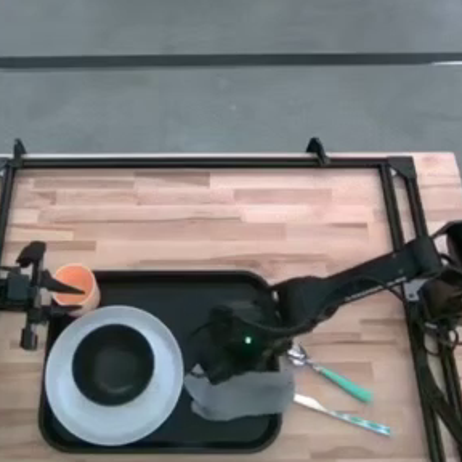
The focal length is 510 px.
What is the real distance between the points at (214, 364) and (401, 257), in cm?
33.4
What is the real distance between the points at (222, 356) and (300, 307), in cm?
17.7
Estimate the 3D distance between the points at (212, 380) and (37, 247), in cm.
37.5
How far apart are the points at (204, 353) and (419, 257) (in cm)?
36.1
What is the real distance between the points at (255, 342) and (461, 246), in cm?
33.2
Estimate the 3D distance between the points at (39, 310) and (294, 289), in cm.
43.1
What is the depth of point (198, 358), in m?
0.843
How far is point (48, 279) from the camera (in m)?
0.888
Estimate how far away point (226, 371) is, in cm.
82.8
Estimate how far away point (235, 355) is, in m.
0.860
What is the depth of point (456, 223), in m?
0.693
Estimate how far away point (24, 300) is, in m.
0.822
